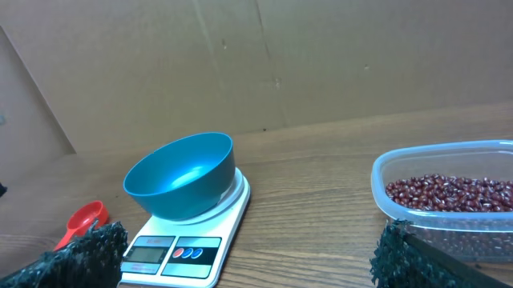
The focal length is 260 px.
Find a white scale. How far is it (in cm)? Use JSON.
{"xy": [175, 254], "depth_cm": 33.4}
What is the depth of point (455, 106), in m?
0.514
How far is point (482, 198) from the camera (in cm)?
26.2
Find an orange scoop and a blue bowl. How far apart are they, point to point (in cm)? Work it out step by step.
Orange scoop: at (93, 211), depth ~ 49.0 cm
Blue bowl: at (186, 173), depth ~ 46.5 cm
Offset across the image ~ 19.9 cm
Depth offset = 49.0 - 46.5 = 2.5 cm
Distance = sqrt(offset across the image**2 + depth offset**2) = sqrt(19.9**2 + 2.5**2) = 20.1 cm
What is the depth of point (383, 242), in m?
0.092
